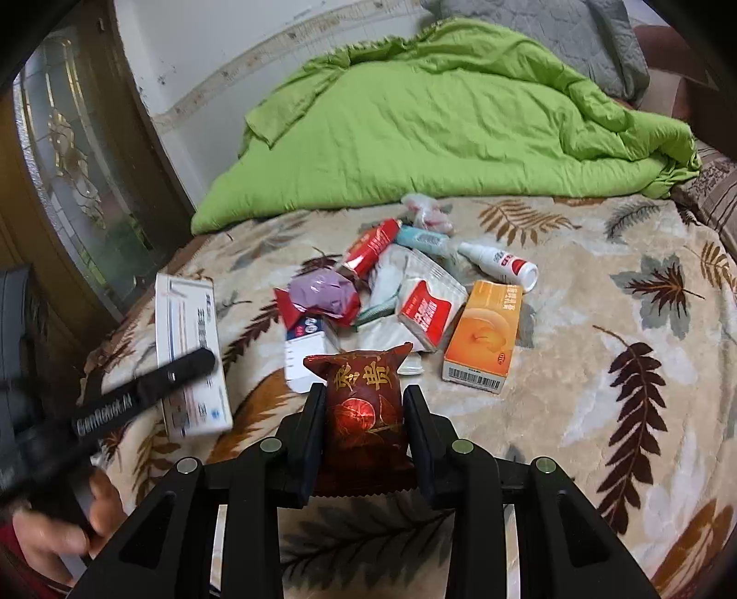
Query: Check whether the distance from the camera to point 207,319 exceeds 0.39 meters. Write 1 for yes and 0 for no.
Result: 0
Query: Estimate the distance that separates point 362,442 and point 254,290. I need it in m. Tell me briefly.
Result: approx 0.324 meters
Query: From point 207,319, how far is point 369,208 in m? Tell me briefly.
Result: It comes to 0.393 meters.
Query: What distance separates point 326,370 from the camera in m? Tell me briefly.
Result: The depth is 0.116 meters.
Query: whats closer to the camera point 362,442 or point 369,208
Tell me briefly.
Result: Point 362,442 is nearer.
